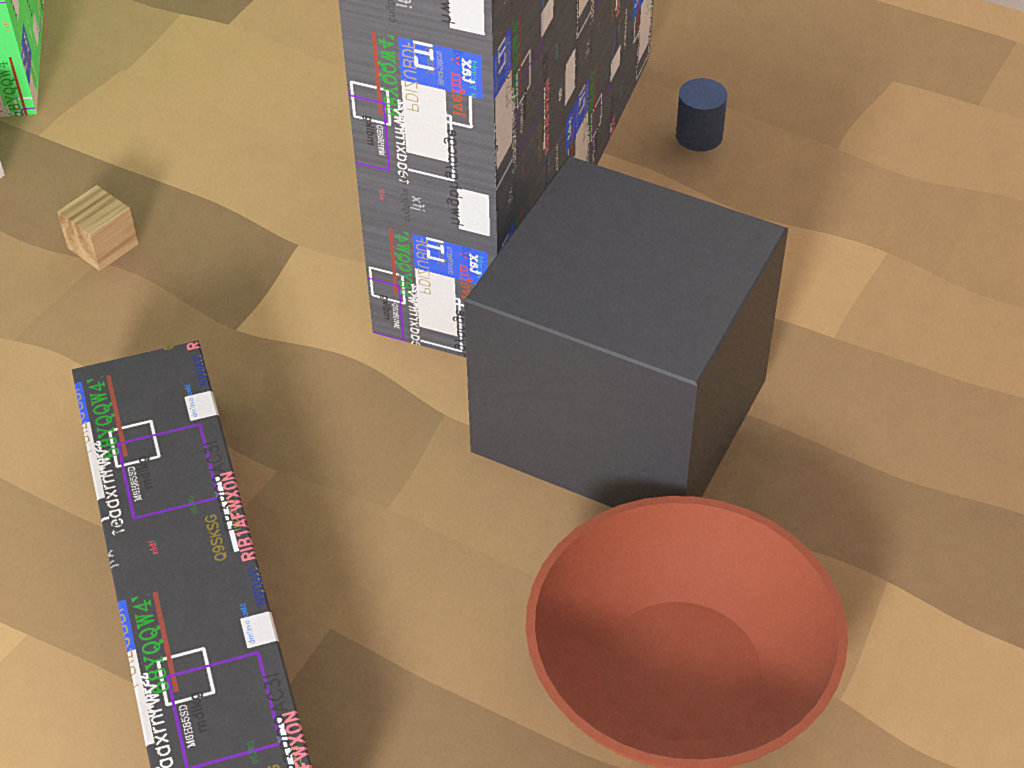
- Is the cap at column 701, row 114 less than 30 cm out from the lens? Return a boolean.
= False
- From this vantage point, how far off is the box at column 621, row 336 (cm)?
= 57.5
- What's the distance to the bowl at column 686, row 632 from the camera position (cm)?
= 59.2
- nearer the camera? the cube at column 98, row 227 or point column 385, row 681
= point column 385, row 681
- What's the range from the camera to point column 344, row 194 (cm)?
= 74.1
- Checking: how far is point column 370, row 586 from my camera right now (cm)?
= 61.1
- What is the depth value of point column 641, row 163 (cm)?
= 75.2
